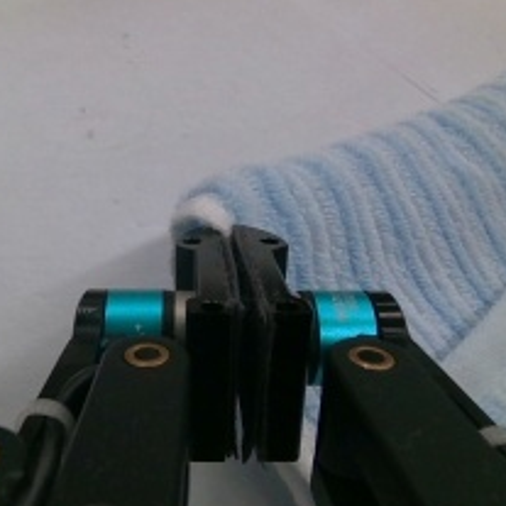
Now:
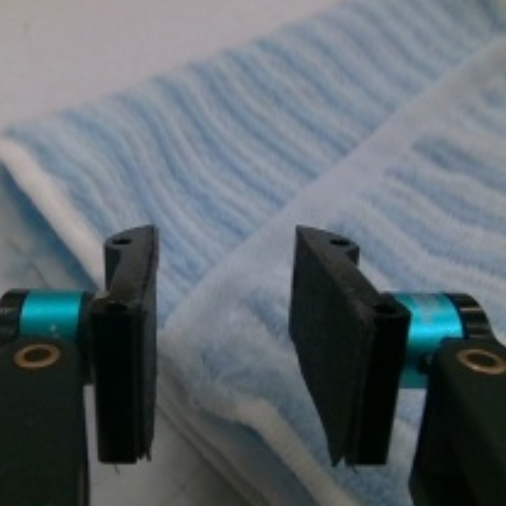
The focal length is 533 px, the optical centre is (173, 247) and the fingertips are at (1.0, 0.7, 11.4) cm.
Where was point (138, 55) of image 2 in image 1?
[238, 80]
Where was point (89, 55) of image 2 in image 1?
[189, 75]
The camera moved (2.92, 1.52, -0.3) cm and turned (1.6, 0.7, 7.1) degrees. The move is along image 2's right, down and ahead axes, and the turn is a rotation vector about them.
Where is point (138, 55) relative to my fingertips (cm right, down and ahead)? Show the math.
Match in image 1: (238, 80)
Lens distortion: small
With the camera's turn undone = (238, 80) rotated by (-1.6, -0.7, -7.1) degrees = (211, 90)
Disparity in x = 211 - 138 = 73 px
Pixels from centre = 211 - 173 = 38 px
Depth = (focal length * move right - pixels from centre * move ahead) / disparity = (533 * 2.92 - 38 * (-0.3)) / 73 = (1556.36 - (-11.4)) / 73 = 1567.76 / 73 = 21.5 cm
Right of the camera = (x - centre x) * depth / focal length = (138 - 173) * 21.5 / 533 = -1.4 cm
Down from the camera = (y - centre y) * depth / focal length = (55 - 247) * 21.5 / 533 = -7.7 cm
Offset = (right, down, depth) - fingertips = (-1.4, -7.7, 21.5) - (1.0, 0.7, 11.4) = (-2.4, -8.4, 10.1) cm
If I closed now, would that point be between the fingertips? no
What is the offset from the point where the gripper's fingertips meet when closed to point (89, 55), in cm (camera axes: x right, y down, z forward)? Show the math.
Match in image 1: (189, 75)
Lens distortion: small
With the camera's turn undone = (189, 75) rotated by (-1.6, -0.7, -7.1) degrees = (162, 91)
Disparity in x = 162 - 89 = 73 px
Pixels from centre = 162 - 173 = -11 px
Depth = (focal length * move right - pixels from centre * move ahead) / disparity = (533 * 2.92 - (-11) * (-0.3)) / 73 = (1556.36 - 3.3) / 73 = 1553.06 / 73 = 21.3 cm
Right of the camera = (x - centre x) * depth / focal length = (89 - 173) * 21.3 / 533 = -3.4 cm
Down from the camera = (y - centre y) * depth / focal length = (55 - 247) * 21.3 / 533 = -7.7 cm
Offset = (right, down, depth) - fingertips = (-3.4, -7.7, 21.3) - (1.0, 0.7, 11.4) = (-4.4, -8.4, 9.9) cm
If I closed now, would that point be between the fingertips? no
